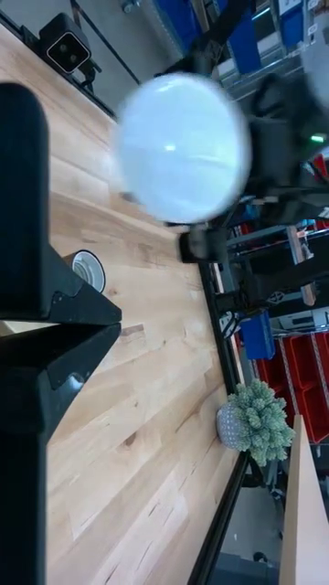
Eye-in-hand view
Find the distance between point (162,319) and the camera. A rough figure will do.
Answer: approx. 0.51 m
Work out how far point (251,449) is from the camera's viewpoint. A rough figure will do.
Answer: approx. 0.55 m
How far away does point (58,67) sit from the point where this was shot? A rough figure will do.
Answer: approx. 0.39 m
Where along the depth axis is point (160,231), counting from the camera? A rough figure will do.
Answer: approx. 0.58 m
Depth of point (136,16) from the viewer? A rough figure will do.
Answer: approx. 2.76 m
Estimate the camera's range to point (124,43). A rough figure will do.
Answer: approx. 2.34 m
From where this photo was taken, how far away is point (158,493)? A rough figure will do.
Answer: approx. 0.39 m
